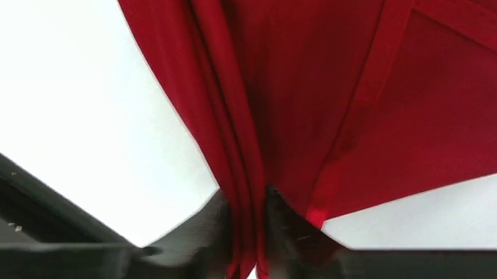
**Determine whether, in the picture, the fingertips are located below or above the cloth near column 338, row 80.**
Below.

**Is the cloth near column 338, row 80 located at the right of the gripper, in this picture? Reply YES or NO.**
YES.

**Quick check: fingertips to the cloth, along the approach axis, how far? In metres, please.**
0.017

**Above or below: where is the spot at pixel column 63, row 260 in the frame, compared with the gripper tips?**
Below.

